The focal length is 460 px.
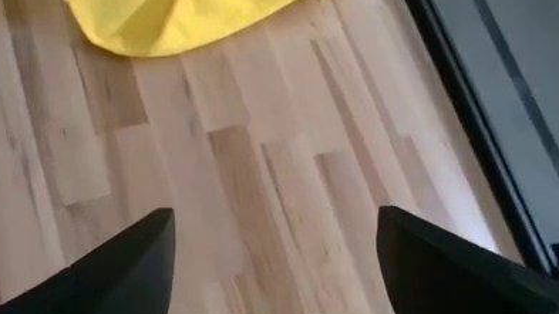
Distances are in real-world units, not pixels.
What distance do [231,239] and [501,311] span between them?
0.318 meters

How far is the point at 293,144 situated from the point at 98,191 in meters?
0.175

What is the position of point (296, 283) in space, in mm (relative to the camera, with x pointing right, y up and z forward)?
(13, -104, 385)

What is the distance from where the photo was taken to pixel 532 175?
6.069 feet

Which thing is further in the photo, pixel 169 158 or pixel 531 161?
pixel 531 161

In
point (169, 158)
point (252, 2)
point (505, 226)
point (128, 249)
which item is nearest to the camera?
point (128, 249)

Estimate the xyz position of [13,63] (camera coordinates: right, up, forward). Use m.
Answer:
(-0.211, 0.074, 0.344)

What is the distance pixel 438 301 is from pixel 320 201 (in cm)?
33.5

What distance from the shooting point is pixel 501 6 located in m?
2.117

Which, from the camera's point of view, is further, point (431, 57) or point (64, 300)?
point (431, 57)

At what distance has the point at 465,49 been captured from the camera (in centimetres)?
194.9

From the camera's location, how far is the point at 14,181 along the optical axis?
0.319 meters

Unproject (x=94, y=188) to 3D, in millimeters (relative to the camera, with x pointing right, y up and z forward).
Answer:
(-142, -24, 341)

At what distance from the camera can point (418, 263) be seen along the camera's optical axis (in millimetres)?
89

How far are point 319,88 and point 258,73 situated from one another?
0.209ft

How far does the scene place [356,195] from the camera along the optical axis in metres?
0.434

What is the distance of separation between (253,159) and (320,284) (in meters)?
0.119

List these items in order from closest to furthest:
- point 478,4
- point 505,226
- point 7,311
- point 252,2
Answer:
point 7,311 < point 252,2 < point 505,226 < point 478,4

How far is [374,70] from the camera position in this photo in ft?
1.605

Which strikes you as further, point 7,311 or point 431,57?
point 431,57

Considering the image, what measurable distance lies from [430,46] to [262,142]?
24.2cm

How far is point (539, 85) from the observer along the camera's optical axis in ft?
6.661

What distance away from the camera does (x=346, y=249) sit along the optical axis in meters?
0.413
